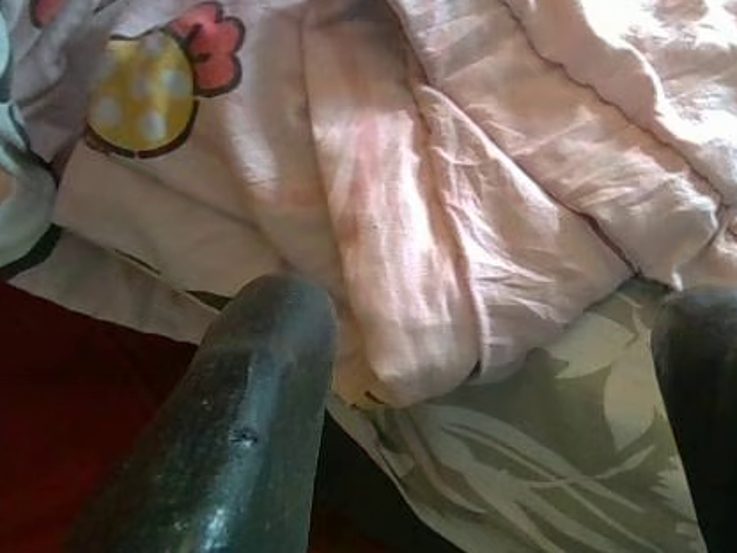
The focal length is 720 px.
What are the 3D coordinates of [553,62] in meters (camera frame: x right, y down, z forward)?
(0.089, -0.104, 0.339)

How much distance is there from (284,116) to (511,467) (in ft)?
0.722

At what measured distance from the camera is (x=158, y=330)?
43.3cm

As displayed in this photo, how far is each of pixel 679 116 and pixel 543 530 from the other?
0.782 feet

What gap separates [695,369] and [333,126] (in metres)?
0.273

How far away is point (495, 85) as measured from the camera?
33.9 cm

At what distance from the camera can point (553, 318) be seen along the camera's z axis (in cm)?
31.6

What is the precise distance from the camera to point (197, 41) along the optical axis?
1.164 feet

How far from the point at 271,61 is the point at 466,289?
147 millimetres

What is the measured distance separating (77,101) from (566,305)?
0.894 feet

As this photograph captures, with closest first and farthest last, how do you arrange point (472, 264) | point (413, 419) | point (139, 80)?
point (472, 264), point (139, 80), point (413, 419)

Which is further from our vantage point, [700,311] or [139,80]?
[139,80]

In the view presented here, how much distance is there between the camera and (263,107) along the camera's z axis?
0.345 m

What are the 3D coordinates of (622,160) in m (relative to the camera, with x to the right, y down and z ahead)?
(0.114, -0.053, 0.313)

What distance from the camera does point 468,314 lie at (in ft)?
1.007

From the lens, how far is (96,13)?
38.0 cm

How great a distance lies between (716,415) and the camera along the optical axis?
0.080 metres

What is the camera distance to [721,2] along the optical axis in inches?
13.85

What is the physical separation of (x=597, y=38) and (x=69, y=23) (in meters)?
0.263

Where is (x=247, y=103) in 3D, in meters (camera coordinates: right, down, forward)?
(-0.058, -0.082, 0.345)

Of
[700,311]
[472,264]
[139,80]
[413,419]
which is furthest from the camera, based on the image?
[413,419]

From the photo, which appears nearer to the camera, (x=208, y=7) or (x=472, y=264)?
(x=472, y=264)

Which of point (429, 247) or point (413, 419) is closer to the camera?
point (429, 247)
